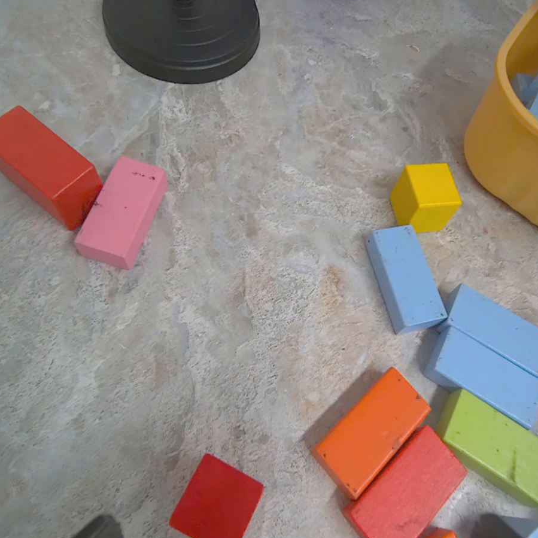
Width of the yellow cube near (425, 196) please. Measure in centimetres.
Around 4.0 centimetres across.
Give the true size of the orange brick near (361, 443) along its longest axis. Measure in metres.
Looks like 0.058 metres.
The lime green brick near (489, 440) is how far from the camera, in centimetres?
Depth: 20.2 centimetres.
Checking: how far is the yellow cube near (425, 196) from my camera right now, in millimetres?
The camera is 236 millimetres from the yellow cube near (425, 196).
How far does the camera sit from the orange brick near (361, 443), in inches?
7.6 inches or so.
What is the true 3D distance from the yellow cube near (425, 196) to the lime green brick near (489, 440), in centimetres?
I'd say 12.9 centimetres.
